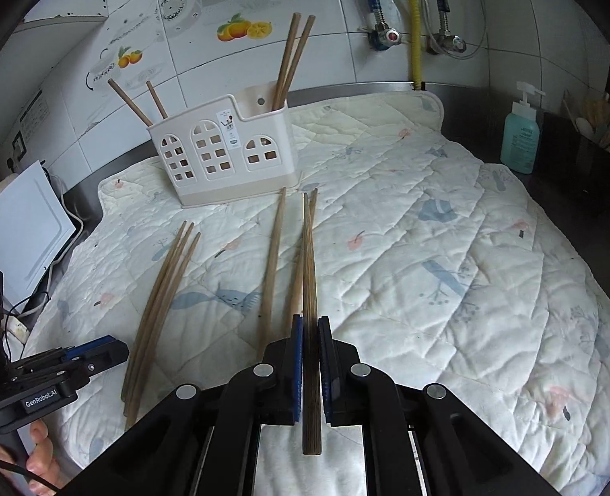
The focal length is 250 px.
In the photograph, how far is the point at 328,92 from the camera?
391 mm

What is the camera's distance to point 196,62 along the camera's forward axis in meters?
0.342

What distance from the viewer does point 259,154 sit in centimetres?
29.0

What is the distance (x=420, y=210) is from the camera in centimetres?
23.6

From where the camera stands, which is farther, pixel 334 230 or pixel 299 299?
pixel 334 230

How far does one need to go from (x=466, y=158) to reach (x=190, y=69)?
520mm

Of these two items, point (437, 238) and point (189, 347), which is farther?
point (437, 238)

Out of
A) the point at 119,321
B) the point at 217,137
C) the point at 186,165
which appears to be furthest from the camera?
the point at 186,165

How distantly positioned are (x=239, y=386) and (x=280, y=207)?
23.4cm

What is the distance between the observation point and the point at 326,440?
0.339 feet

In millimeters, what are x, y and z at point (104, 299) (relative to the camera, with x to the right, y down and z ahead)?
(-247, 59, 227)

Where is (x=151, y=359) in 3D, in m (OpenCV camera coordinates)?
(-0.128, 0.090, 0.161)

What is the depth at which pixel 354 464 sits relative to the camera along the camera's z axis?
0.293 ft

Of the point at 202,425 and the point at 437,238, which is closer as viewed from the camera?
the point at 202,425

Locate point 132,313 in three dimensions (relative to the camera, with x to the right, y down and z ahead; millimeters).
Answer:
(-178, 64, 204)

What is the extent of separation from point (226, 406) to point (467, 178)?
348 mm

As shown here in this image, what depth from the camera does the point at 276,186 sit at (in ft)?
1.050

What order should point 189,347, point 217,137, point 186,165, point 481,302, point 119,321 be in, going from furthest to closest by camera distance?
1. point 186,165
2. point 217,137
3. point 119,321
4. point 189,347
5. point 481,302

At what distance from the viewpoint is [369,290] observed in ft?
0.576

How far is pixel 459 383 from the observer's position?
4.26 inches

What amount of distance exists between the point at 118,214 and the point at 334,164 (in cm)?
47.2

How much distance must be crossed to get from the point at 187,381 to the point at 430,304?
0.181 metres

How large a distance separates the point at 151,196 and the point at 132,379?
16.26 inches
